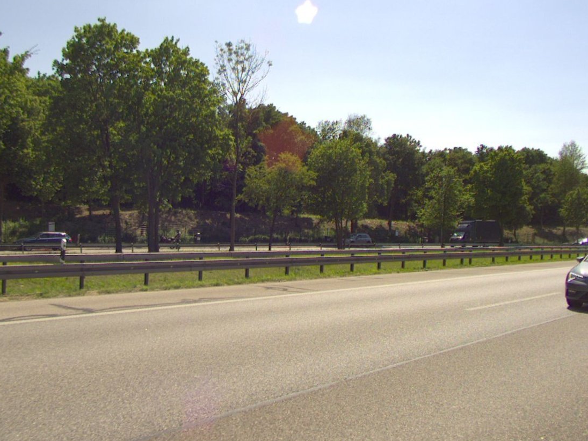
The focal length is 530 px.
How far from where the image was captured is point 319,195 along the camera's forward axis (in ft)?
143

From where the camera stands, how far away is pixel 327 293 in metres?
13.8

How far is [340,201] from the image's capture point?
40834 mm

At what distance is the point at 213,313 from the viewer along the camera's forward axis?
378 inches

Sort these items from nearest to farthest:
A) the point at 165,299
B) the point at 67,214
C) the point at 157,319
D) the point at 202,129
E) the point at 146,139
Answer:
the point at 157,319
the point at 165,299
the point at 146,139
the point at 202,129
the point at 67,214

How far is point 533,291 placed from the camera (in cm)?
1547

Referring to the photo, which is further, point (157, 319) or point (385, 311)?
point (385, 311)

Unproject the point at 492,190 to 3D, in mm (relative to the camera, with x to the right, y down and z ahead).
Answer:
(21310, -3135, 63040)

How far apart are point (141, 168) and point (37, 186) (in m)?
19.2

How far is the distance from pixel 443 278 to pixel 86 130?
21034 mm

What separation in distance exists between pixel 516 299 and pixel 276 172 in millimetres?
18728

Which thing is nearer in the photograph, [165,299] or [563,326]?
[563,326]

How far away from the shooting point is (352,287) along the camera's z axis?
15547 millimetres

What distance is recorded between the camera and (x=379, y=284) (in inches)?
658

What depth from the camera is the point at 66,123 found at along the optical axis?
26.5 meters

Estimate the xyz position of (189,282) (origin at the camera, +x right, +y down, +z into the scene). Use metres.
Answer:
(-2.98, 1.69, 14.85)

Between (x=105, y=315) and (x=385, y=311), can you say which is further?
(x=385, y=311)

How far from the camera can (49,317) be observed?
28.4 feet

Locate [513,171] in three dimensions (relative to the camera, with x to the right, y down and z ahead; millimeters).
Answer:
(21804, -4763, 58666)

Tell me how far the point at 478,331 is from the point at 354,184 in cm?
3181

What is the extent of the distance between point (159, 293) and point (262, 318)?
14.4ft

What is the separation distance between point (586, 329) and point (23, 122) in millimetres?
41833

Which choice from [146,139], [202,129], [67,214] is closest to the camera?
[146,139]
